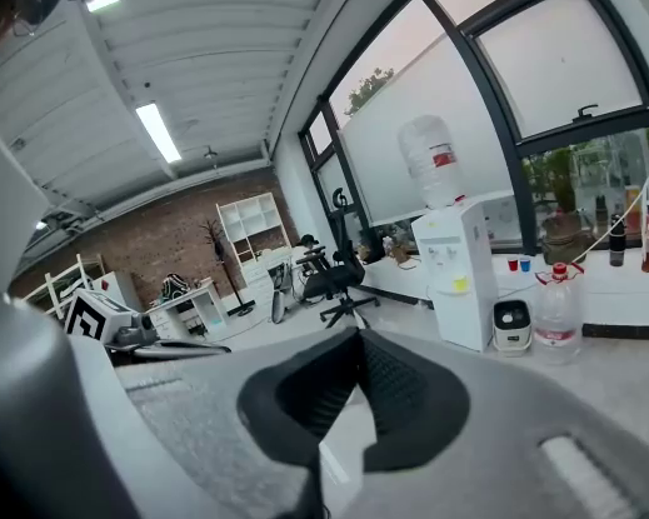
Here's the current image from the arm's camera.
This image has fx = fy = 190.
Query: Looking at this photo, what's the depth of the spot at pixel (313,270) (m)? Use a full sentence.
Result: The spot at pixel (313,270) sits 2.64 m from the camera.
Query: Depth-wise, how much farther is the spot at pixel (310,141) than the spot at pixel (503,269) (m)? Use a full sentence.
Result: Depth-wise, the spot at pixel (310,141) exceeds the spot at pixel (503,269) by 1.92 m.
Query: How long would a straight line from the spot at pixel (290,282) to the spot at pixel (310,141) be (m)? Use a full sentence.
Result: The spot at pixel (310,141) lies at a distance from the spot at pixel (290,282) of about 2.23 m.
Query: Does the spot at pixel (337,145) appear deeper in the image than the spot at pixel (323,193)?
Result: no
Query: i need the depth for the spot at pixel (290,282)
I need it in m. Use a full sentence.
Result: Along the camera's viewing axis, the spot at pixel (290,282) is 2.60 m out.
Query: What's the depth of the spot at pixel (260,333) in this frame (m)? Use a full sentence.
Result: Relative to the camera, the spot at pixel (260,333) sits at a depth of 2.36 m.
Query: Distance between the spot at pixel (503,269) and the spot at pixel (323,193) please
I need it in m. Use a full sentence.
Result: Measured in 3D, the distance from the spot at pixel (503,269) to the spot at pixel (323,193) is 2.67 m.
